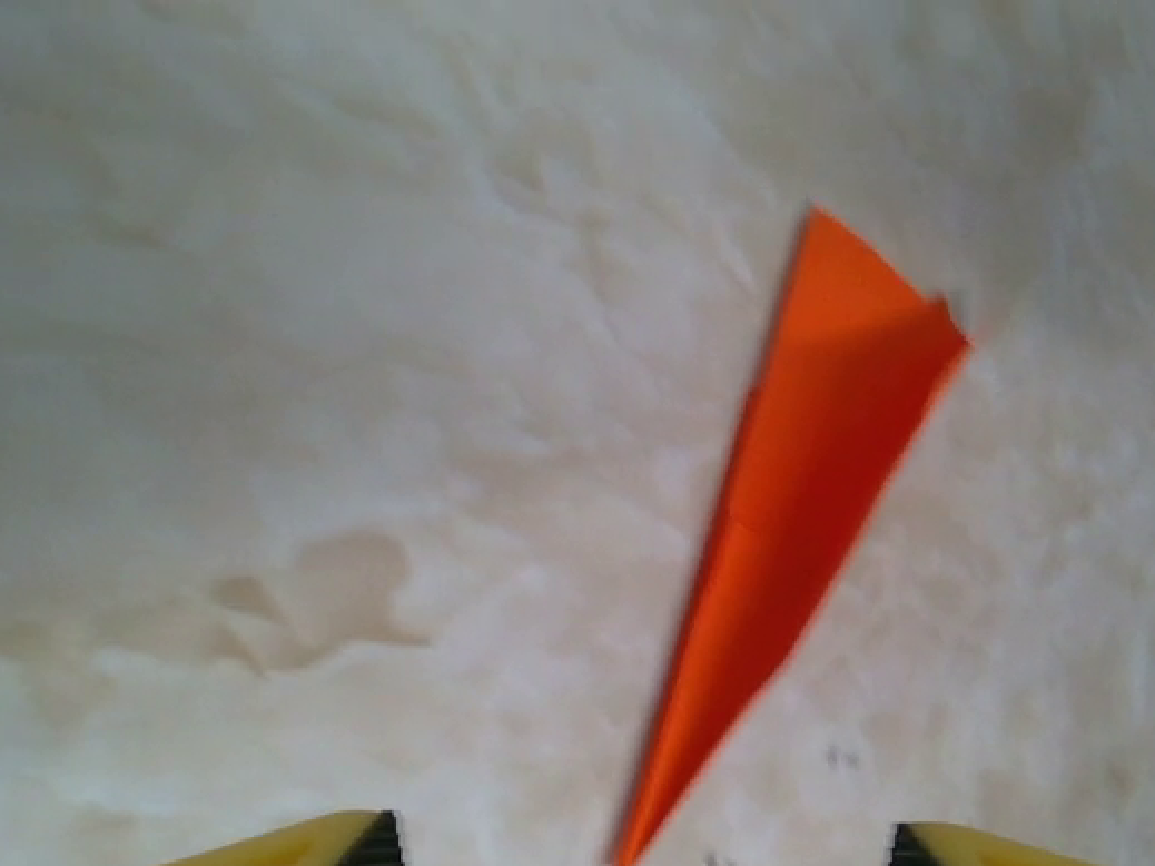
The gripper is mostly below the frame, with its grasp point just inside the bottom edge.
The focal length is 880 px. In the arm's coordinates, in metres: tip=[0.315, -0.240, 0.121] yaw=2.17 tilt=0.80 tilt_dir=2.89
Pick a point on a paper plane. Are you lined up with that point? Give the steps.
Paper plane: pixel (800, 499)
Where the gripper would land, going straight down: (322, 721)
Gap right in the picture ≈ 0.134 m
Gap up in the picture ≈ 0.053 m
Picture right, in the arm's axes = (cos(yaw), sin(yaw)) = (cos(2.17), sin(2.17)) = (-0.564, 0.826)
Picture up, in the arm's axes = (-sin(yaw), cos(yaw)) = (-0.826, -0.564)
Move = gap right · picture right + gap up · picture up = 0.134 · (-0.564, 0.826) + 0.053 · (-0.826, -0.564) = (-0.119, 0.081) m
New position = tip + move = (0.315, -0.240) + (-0.119, 0.081) = (0.196, -0.159) m
Length of the move = √((-0.119)² + 0.081²) = 0.144 m
Lined up (within 0.02 m)? 0.144 ≥ 0.02, so no
